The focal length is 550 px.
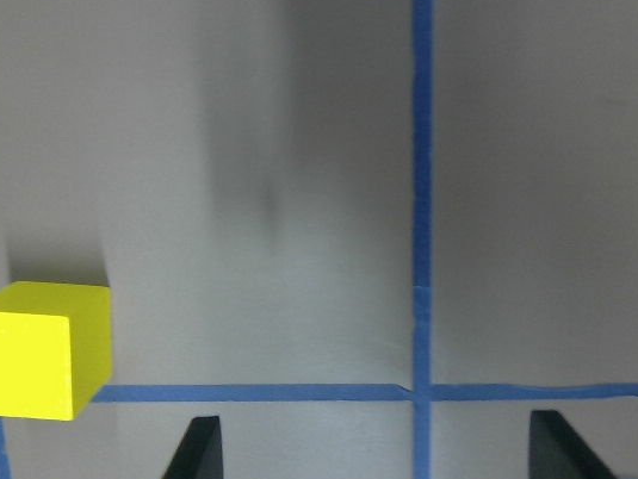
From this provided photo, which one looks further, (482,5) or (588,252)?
(588,252)

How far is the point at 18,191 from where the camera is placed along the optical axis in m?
0.290

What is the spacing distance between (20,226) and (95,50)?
0.329 ft

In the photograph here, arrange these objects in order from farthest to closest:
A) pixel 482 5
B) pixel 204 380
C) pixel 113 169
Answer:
pixel 204 380 > pixel 113 169 > pixel 482 5

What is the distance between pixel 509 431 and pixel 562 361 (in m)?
0.049

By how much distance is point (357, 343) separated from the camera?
11.82 inches

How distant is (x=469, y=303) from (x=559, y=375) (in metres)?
0.066

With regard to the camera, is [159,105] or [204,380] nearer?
[159,105]

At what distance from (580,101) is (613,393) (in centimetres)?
16.0

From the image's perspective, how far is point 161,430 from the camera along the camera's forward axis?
314mm

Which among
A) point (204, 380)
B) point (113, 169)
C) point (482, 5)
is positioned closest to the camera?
point (482, 5)

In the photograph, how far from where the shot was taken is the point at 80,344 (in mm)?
269

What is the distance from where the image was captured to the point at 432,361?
30.1 centimetres

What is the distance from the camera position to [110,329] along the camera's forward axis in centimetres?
30.4

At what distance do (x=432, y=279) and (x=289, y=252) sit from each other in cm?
7.7

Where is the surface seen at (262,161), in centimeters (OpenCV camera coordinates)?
(-2.9, -4.0, 28.3)

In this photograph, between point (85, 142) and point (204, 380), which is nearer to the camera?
point (85, 142)

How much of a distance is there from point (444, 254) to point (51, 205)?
0.206m

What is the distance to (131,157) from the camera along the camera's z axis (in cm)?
28.5

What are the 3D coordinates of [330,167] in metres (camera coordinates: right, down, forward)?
(0.006, -0.037, 0.282)

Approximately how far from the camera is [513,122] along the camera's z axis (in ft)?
0.901

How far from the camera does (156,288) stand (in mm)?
298

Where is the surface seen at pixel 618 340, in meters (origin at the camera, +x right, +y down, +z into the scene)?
(0.161, 0.054, 0.295)
